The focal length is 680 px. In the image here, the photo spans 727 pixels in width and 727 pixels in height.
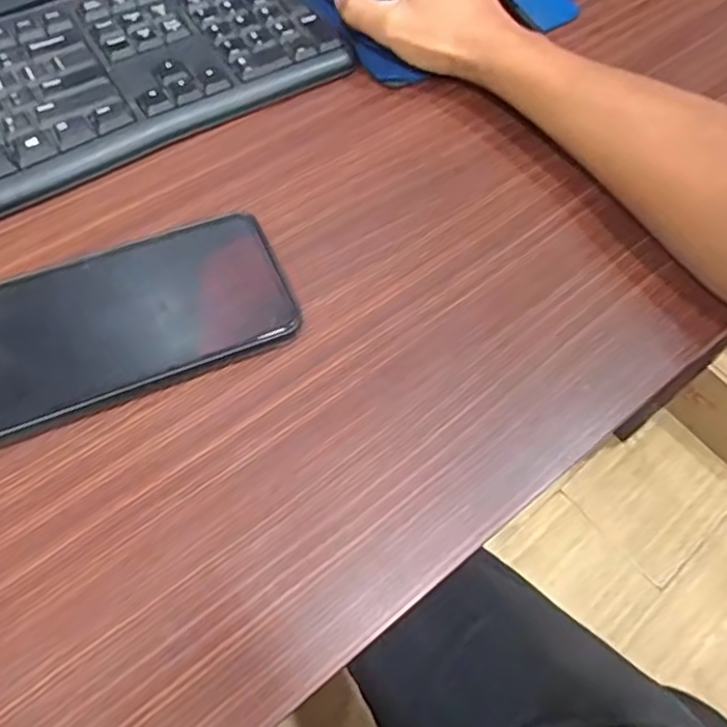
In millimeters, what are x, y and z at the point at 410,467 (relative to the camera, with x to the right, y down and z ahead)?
(18, 42, 313)

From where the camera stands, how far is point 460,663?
59.8 centimetres

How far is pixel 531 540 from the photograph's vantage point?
113.2 cm

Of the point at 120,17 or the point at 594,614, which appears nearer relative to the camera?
the point at 120,17

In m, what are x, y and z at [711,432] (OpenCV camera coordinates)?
(0.555, 0.097, 1.198)

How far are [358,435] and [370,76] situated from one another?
24.6 centimetres

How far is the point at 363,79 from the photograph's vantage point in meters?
0.42

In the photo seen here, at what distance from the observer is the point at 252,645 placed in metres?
0.28

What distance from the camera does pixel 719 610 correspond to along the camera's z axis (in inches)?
42.98

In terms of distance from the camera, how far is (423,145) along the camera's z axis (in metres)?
0.40

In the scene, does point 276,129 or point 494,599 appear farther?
point 494,599

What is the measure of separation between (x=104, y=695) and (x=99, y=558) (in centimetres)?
4.7

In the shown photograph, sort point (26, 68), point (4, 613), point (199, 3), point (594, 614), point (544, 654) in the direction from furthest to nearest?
point (594, 614) > point (544, 654) > point (199, 3) > point (26, 68) > point (4, 613)

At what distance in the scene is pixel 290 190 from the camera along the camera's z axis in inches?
15.16

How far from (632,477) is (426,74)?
90.7 centimetres

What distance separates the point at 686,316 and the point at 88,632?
0.31m

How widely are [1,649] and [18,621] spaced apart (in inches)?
0.39

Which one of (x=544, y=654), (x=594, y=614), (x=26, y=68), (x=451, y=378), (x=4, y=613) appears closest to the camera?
(x=4, y=613)

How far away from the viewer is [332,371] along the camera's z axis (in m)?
0.33

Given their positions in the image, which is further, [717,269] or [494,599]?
[494,599]

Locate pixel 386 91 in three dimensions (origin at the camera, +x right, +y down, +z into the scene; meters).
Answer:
(0.014, -0.179, 0.424)

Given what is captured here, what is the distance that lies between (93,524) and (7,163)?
0.20m

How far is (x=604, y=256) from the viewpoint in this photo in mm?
376
